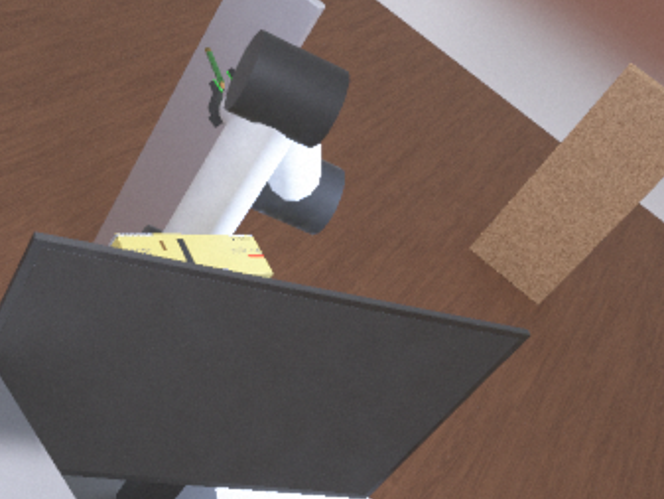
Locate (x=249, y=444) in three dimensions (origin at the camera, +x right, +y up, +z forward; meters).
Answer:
(-0.090, -0.211, 1.025)

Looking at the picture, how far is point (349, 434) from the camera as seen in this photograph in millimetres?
1063

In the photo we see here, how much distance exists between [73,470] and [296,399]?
0.803ft

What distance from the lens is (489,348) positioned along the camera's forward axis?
1005 mm

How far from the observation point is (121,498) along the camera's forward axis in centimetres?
108.4

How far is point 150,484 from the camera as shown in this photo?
1053mm

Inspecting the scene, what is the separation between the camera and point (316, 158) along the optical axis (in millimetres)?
1176

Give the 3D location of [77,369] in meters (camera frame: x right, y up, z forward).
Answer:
(-0.234, -0.111, 0.856)

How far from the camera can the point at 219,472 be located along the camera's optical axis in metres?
1.052

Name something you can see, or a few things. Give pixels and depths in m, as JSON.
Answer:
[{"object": "monitor", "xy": [217, 393], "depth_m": 0.940}]

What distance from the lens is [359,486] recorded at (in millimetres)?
1156

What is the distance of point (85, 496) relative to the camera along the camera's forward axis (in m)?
1.076
